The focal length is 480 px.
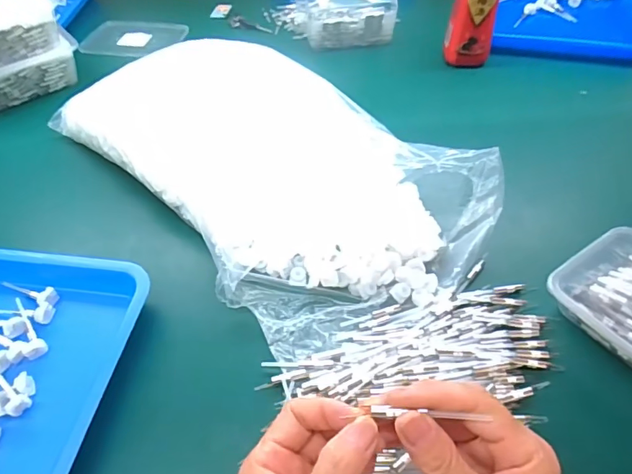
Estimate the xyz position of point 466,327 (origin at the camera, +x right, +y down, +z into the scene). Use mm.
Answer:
(127, 77, 415)

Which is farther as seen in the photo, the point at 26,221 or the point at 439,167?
the point at 26,221

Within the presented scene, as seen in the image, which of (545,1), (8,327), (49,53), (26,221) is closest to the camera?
(8,327)

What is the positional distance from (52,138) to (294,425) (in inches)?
23.28

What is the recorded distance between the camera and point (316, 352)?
0.41 m

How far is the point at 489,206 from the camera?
48.0 centimetres

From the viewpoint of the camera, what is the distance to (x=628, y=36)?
0.79 m

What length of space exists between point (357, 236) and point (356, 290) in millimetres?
62

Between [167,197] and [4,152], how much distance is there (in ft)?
1.00

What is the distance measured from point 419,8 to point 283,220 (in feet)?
1.95

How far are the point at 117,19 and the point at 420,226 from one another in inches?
28.89

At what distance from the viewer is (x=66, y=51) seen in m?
0.70

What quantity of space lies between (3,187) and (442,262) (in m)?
0.55

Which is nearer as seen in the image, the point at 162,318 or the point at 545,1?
the point at 162,318

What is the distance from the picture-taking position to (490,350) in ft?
1.32

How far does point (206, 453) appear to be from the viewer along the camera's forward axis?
0.36 meters

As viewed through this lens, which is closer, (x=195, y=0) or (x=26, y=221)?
(x=26, y=221)

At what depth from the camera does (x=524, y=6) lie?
868 mm

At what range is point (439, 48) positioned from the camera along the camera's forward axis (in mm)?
791

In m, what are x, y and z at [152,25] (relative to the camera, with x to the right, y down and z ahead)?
(-0.305, -0.393, 0.879)

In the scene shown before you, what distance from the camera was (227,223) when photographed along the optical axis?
500 mm

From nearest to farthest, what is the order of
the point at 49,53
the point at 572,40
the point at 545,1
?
the point at 49,53, the point at 572,40, the point at 545,1

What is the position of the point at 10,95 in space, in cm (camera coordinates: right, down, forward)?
(-44.6, -20.7, 68.0)
